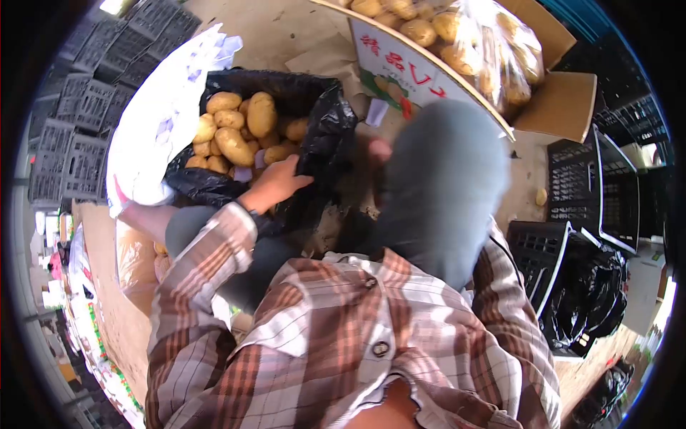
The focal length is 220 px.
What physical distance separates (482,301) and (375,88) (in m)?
0.67

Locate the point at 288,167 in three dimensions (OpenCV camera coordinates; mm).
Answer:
(-100, -104, 361)

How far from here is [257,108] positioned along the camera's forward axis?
1.648 ft

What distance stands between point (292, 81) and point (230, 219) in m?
0.35

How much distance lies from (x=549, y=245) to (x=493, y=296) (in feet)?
1.03

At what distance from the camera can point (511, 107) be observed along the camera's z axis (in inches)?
10.93

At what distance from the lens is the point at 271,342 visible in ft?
0.49

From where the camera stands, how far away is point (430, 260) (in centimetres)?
25.5

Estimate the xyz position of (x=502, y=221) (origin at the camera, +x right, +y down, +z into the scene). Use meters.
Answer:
(0.525, -0.019, 0.602)

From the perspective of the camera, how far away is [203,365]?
0.466ft

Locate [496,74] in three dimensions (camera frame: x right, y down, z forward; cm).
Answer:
(26.6, -27.1, 24.9)

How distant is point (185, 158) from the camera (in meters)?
0.53

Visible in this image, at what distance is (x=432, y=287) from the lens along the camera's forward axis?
23.0 centimetres

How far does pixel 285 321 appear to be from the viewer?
0.555 ft

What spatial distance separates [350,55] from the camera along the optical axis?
2.216 feet
